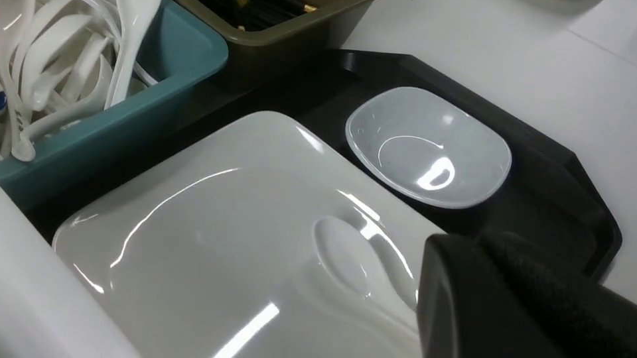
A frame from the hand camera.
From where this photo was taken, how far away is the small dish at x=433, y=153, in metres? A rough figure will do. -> 0.52m
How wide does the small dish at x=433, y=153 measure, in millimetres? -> 128mm
